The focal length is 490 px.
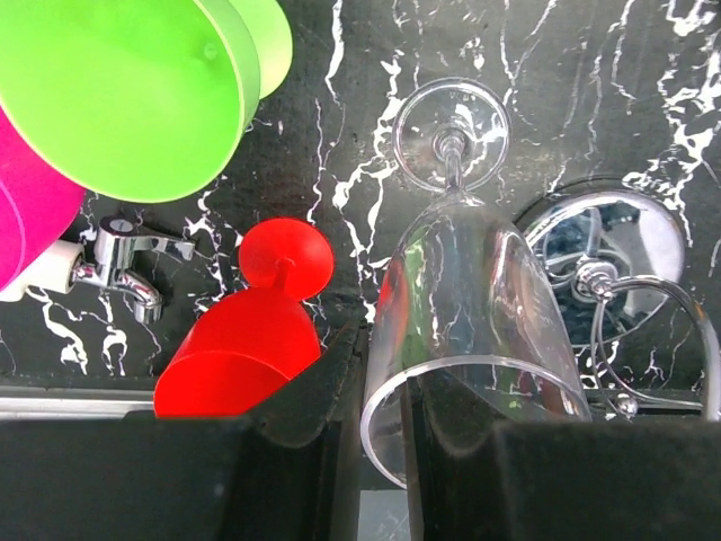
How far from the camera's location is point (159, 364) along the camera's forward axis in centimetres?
44.9

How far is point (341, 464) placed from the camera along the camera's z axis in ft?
0.247

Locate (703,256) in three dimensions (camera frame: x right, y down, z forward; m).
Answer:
(0.285, -0.012, 0.383)

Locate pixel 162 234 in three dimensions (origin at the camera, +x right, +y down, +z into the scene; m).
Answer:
(-0.148, -0.027, 0.375)

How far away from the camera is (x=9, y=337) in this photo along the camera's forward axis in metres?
0.435

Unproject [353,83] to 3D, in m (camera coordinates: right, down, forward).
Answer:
(-0.004, -0.124, 0.325)

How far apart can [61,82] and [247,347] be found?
0.428 ft

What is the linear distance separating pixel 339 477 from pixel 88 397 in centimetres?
48.0

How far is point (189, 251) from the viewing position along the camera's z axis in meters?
0.384

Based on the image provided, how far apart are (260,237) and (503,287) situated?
0.925 ft

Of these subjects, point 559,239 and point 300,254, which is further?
point 300,254

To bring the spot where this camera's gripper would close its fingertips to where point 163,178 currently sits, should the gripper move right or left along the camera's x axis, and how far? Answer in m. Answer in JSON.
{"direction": "left", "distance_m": 0.085}

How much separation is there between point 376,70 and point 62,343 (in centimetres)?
35.4

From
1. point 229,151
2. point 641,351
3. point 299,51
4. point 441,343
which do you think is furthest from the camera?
point 641,351

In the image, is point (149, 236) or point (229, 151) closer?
point (229, 151)

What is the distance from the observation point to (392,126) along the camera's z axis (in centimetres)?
33.8

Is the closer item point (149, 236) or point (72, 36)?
point (72, 36)

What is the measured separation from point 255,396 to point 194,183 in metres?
0.140

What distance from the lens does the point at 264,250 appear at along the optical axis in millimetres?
386

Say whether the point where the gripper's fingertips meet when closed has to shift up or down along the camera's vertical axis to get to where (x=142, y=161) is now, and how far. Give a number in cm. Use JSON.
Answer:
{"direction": "up", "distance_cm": 6.4}

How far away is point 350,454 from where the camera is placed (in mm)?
90

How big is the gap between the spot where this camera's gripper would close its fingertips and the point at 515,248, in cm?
4.8

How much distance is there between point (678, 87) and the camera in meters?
0.319

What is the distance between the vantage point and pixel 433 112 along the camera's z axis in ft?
1.090

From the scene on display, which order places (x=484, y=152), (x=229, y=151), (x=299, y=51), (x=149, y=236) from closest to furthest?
(x=229, y=151)
(x=299, y=51)
(x=484, y=152)
(x=149, y=236)

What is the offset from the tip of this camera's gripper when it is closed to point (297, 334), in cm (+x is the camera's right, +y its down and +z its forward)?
(-4.0, 1.5, 11.8)

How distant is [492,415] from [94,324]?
0.429 m
